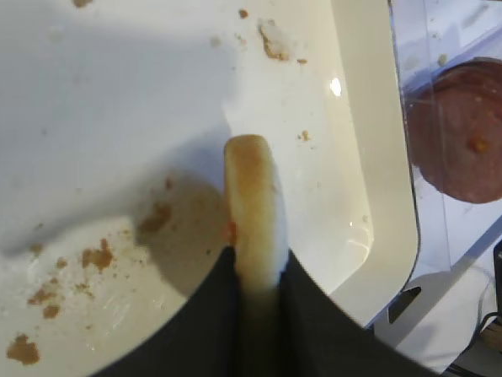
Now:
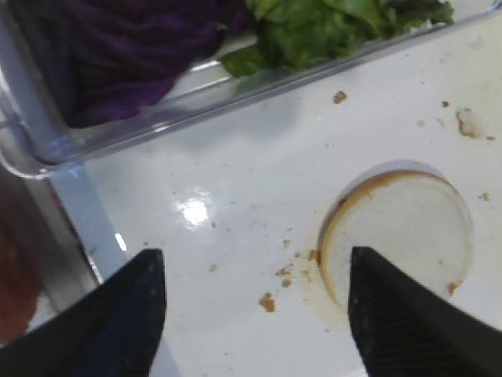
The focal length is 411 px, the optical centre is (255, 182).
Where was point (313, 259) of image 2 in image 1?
[91, 263]
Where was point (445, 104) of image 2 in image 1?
[242, 14]
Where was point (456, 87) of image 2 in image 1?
out of view
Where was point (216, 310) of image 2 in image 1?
out of view
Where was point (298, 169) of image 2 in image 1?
[31, 122]
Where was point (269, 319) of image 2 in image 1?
[35, 370]
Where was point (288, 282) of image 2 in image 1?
[56, 305]
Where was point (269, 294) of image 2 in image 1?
[25, 334]
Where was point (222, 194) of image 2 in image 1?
out of view
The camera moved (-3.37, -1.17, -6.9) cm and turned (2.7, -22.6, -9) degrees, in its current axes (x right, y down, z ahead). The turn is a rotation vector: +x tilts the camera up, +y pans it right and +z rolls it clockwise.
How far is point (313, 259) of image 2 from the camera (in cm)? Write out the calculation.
Same point in image 1: (91, 263)
Lens distortion: small
Without the rotation = (91, 263) rotated by (-2.7, 22.6, 9) degrees = (249, 264)
Shift in x = 249 - 313 = -64 px
Pixels from centre = 249 - 255 = -6 px
Depth = (focal length * move right - pixels from centre * move ahead) / shift = (411 * (-3.37) - (-6) * (-6.9)) / (-64) = (-1385.07 - 41.4) / (-64) = -1426.47 / (-64) = 22.3 cm
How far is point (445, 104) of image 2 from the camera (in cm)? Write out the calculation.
Same point in image 1: (242, 14)
Lens distortion: small
Without the rotation = (242, 14) rotated by (-2.7, 22.6, 9) degrees = (437, 37)
Shift in y = 37 - 104 = -67 px
Pixels from centre = 37 - 182 = -145 px
Depth = (focal length * move down - pixels from centre * move ahead) / shift = (411 * (-1.17) - (-145) * (-6.9)) / (-67) = (-480.87 - 1000.5) / (-67) = -1481.37 / (-67) = 22.1 cm
